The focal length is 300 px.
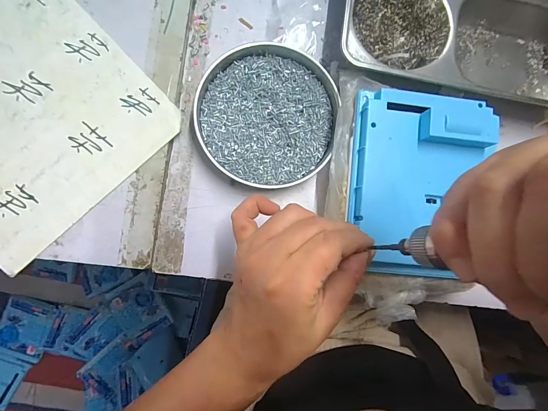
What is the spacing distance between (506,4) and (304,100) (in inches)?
10.39

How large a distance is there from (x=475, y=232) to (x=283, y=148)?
0.211 m

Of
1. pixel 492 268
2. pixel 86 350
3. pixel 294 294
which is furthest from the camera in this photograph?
pixel 86 350

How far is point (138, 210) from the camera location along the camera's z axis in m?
0.280

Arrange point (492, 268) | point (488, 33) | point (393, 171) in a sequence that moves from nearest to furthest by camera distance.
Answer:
point (492, 268), point (393, 171), point (488, 33)

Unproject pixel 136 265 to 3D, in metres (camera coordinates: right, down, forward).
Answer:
(-0.126, 0.055, 0.276)

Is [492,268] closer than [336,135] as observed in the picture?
Yes

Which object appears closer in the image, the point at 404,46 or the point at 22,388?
the point at 404,46

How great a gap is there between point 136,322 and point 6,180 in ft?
2.122

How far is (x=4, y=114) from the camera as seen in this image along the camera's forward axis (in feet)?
0.897

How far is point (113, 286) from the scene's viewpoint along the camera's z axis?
83.3cm

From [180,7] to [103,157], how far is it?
0.544 ft

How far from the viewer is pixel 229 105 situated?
29.2cm

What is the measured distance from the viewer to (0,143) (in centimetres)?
27.1

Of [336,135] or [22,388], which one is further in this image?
[22,388]

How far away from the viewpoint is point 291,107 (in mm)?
302

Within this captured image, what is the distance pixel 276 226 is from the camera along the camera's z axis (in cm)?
21.0

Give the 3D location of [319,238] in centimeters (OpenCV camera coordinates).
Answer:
(2.9, 2.1, 19.1)

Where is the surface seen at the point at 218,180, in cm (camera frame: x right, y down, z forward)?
(-5.4, -2.5, 29.4)

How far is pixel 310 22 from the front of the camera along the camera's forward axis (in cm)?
31.6

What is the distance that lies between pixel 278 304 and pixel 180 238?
0.151 m

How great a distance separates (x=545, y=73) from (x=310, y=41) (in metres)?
0.275

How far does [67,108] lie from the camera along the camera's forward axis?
0.917 ft
